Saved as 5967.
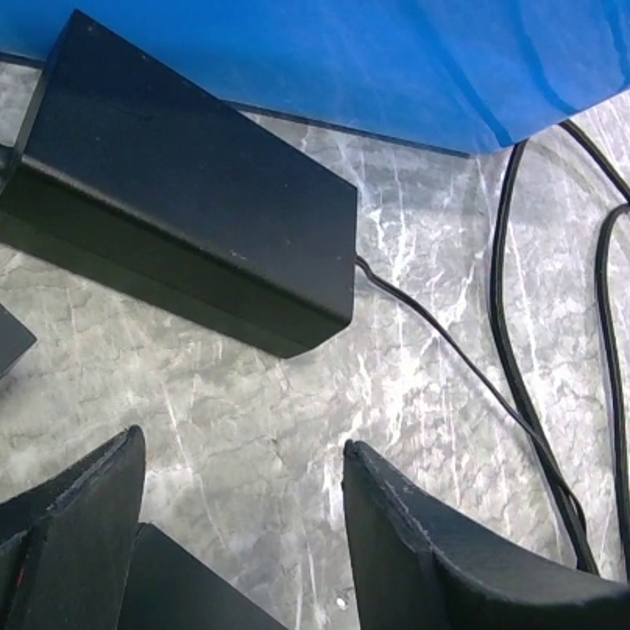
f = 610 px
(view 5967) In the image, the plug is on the left.
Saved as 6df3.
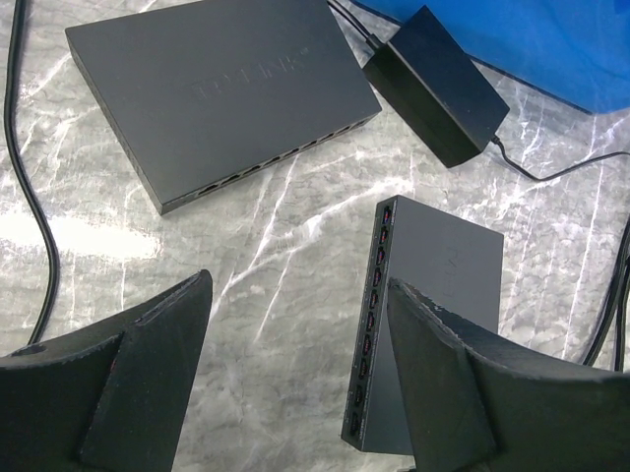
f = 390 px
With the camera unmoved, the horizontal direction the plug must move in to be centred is left.
